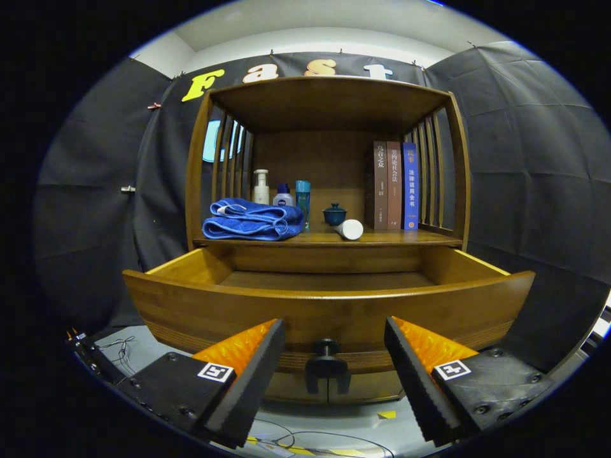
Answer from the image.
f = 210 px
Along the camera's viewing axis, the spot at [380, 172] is 19 in out.
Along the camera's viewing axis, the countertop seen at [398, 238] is 14 in out.
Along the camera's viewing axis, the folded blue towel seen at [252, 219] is 14 in out.
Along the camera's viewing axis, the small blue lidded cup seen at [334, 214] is 22 in out.
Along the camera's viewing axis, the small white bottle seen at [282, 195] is 23 in out.
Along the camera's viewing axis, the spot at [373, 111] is 18 in out.
